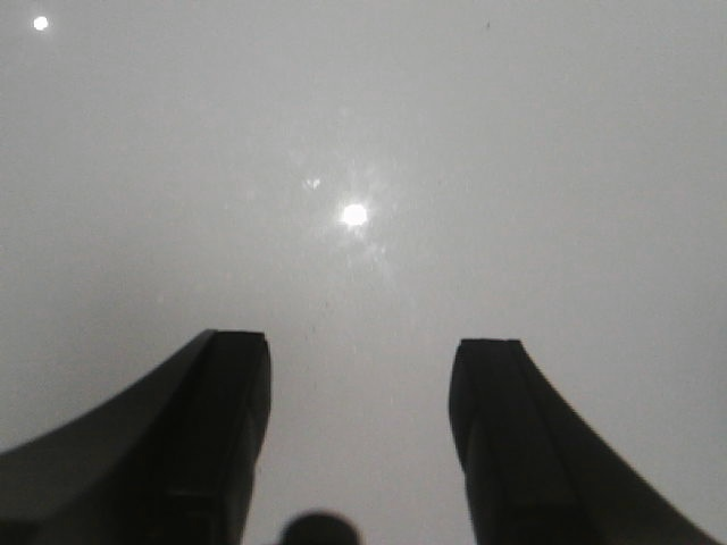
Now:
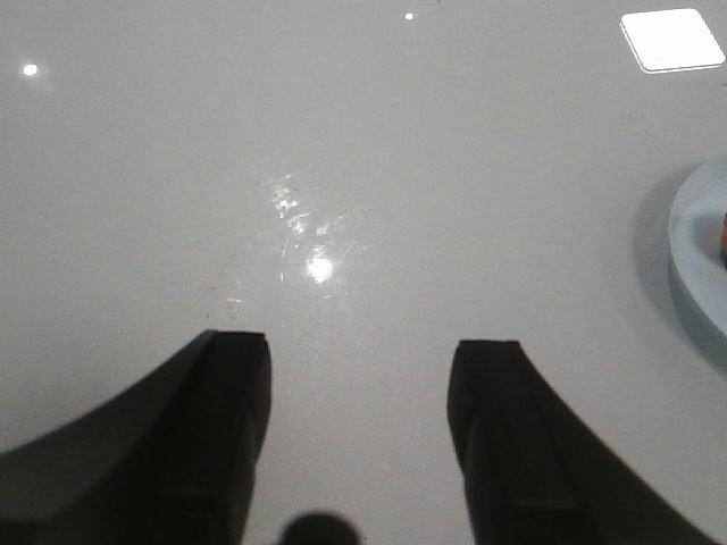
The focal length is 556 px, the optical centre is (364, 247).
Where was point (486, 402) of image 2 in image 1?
on the gripper
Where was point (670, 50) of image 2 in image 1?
out of view
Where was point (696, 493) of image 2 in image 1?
out of view
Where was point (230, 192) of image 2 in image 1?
[249, 312]
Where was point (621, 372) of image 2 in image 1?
out of view
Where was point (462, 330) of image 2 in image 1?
hidden
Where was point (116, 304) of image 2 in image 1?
hidden
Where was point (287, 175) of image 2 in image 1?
[316, 285]
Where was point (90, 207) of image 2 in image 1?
[89, 338]
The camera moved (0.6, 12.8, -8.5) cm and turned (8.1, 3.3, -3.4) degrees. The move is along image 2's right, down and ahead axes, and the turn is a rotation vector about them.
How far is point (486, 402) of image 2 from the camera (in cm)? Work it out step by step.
Same point in image 1: it moves with the camera, so can't triangulate
Depth by eye ~ 9.2 cm
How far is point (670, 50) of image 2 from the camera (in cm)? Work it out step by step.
Same point in image 1: out of view, so can't triangulate
Depth by eye ~ 48.6 cm
